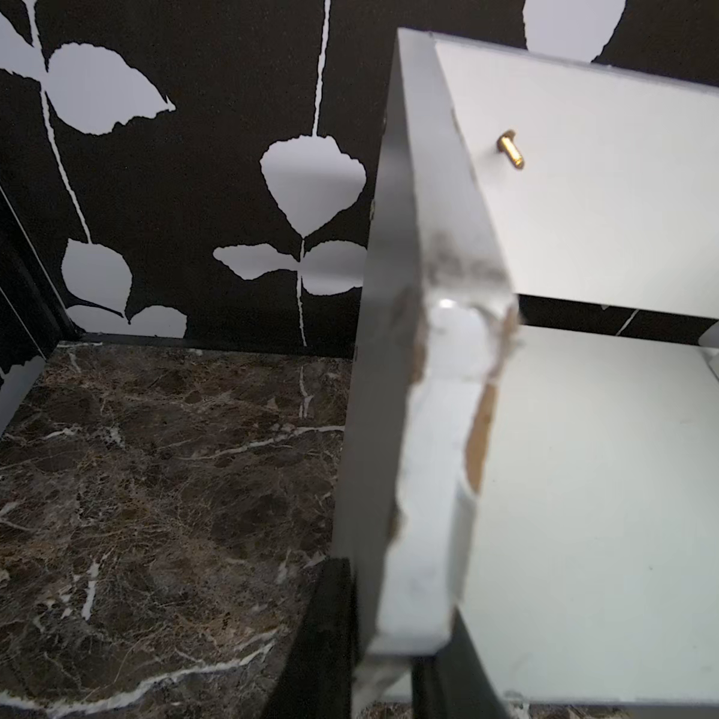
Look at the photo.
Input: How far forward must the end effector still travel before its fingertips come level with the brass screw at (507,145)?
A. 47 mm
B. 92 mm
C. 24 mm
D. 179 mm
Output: B
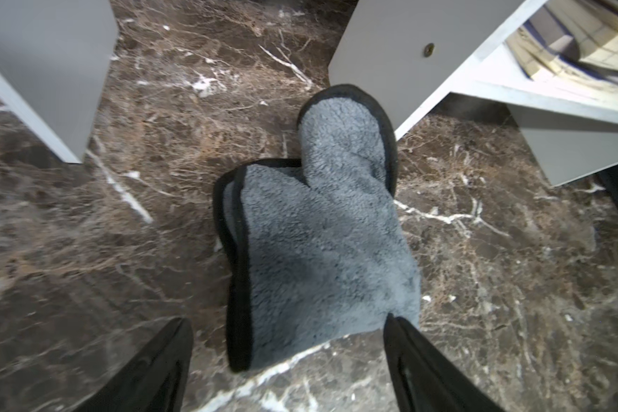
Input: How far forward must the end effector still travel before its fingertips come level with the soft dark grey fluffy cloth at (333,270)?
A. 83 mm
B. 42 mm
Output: B
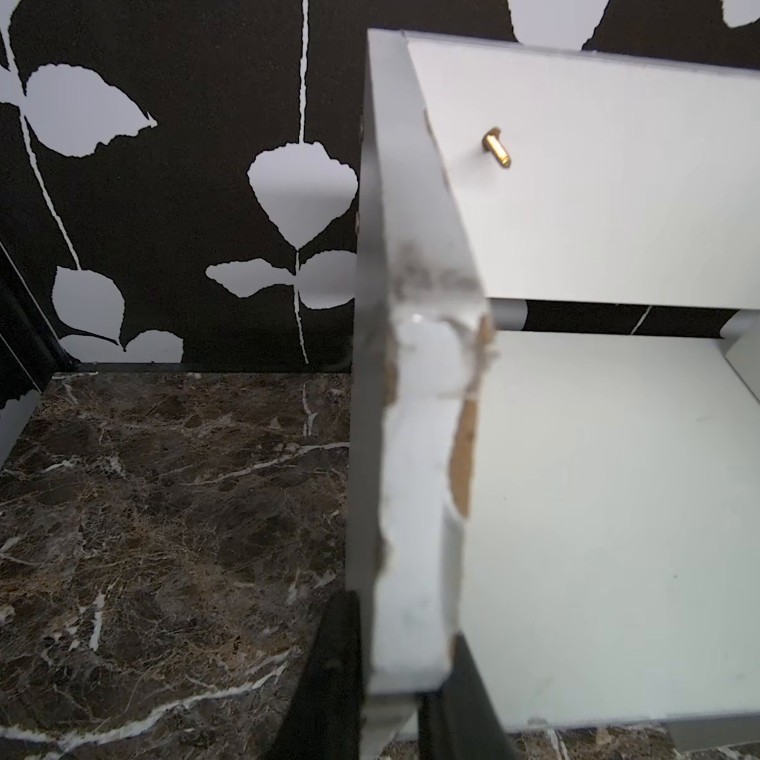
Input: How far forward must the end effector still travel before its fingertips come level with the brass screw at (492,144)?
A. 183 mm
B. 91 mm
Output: B
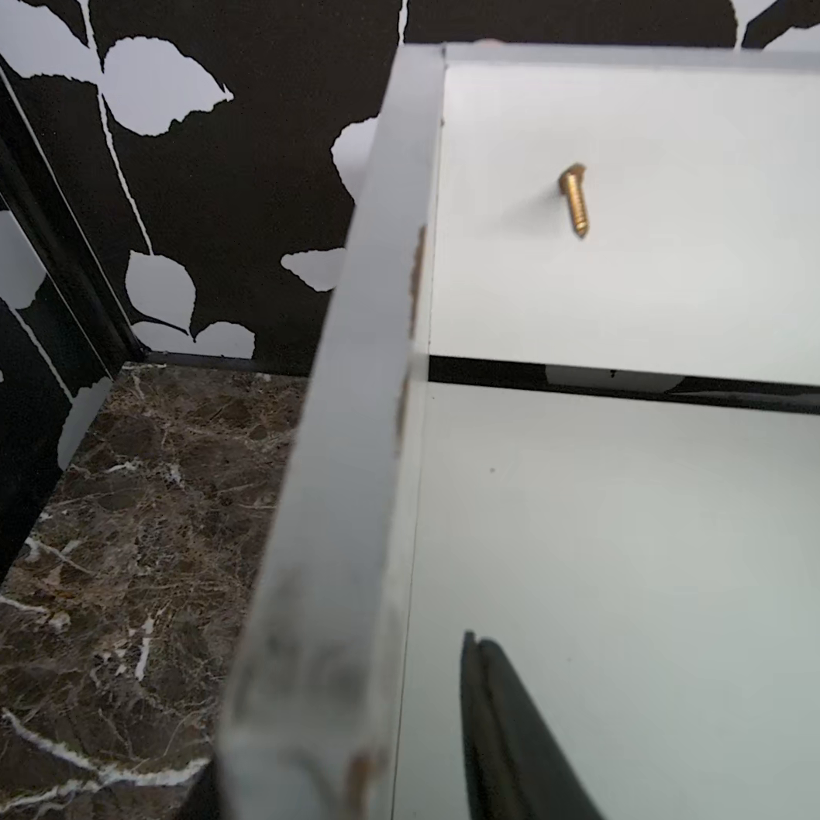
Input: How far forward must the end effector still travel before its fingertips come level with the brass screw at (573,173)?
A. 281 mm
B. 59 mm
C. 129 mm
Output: B
